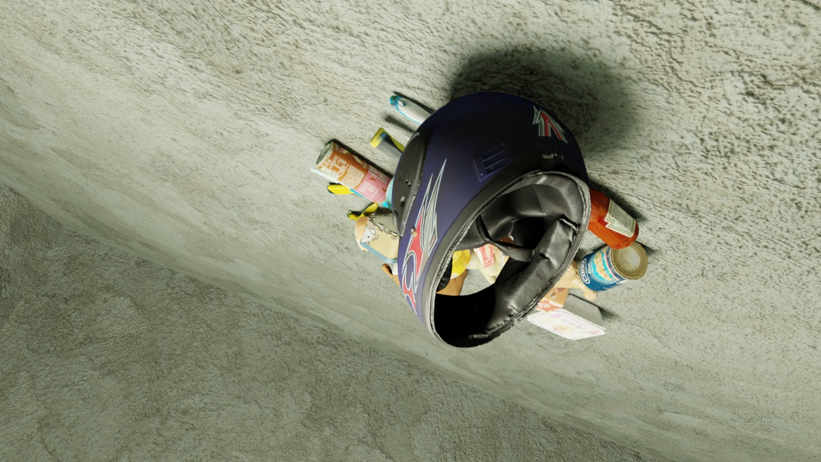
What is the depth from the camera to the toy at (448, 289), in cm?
141.8
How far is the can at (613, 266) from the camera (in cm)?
105.3
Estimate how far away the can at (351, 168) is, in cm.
112.1
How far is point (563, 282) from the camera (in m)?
1.12
